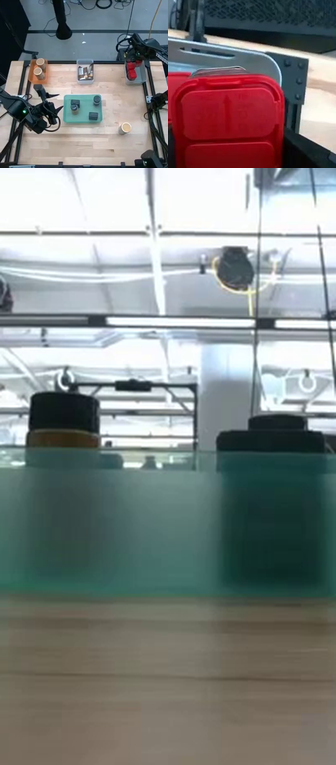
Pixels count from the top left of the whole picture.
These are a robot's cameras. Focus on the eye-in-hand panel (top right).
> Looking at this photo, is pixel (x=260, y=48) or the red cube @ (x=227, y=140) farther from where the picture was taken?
pixel (x=260, y=48)
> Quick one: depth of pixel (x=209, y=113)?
around 8cm
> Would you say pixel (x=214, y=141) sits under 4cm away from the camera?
no
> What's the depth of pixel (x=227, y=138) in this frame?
around 9cm
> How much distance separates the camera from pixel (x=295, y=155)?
around 9cm
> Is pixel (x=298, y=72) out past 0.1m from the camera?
yes
